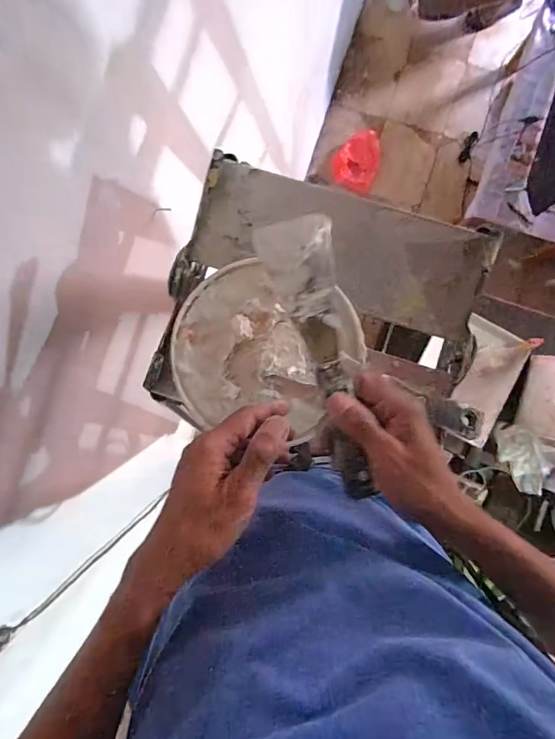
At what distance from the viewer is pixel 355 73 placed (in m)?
2.13

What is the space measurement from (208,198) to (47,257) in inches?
6.62

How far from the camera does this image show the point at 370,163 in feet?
6.82

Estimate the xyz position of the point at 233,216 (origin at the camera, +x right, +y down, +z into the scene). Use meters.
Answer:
(-0.044, -0.151, 0.403)

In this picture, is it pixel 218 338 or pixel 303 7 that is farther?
pixel 303 7

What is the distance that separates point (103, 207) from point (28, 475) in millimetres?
331

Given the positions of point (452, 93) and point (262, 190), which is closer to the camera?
point (262, 190)

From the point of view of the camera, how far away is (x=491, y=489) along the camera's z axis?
126.4 cm

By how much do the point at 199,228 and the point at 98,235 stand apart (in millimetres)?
157

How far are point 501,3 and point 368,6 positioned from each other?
2.025ft

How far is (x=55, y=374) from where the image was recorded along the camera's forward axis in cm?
48.8

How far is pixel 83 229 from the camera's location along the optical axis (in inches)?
17.35

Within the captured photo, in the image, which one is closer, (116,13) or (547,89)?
(116,13)

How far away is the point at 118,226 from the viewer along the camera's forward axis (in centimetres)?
51.1

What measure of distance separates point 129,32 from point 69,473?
21.36 inches

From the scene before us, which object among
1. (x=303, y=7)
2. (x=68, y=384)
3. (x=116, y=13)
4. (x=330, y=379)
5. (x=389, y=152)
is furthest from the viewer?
(x=389, y=152)

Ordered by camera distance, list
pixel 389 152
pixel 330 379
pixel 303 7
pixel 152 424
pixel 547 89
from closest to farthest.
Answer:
pixel 330 379
pixel 152 424
pixel 303 7
pixel 547 89
pixel 389 152

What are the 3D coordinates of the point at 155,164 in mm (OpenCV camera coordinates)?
(-166, -281, 558)

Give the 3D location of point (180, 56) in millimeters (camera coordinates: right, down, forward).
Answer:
(-125, -406, 529)

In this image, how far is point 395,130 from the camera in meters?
2.05

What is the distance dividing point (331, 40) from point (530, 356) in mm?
1484

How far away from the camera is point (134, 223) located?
55.3 centimetres

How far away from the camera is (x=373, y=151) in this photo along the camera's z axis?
2072 mm
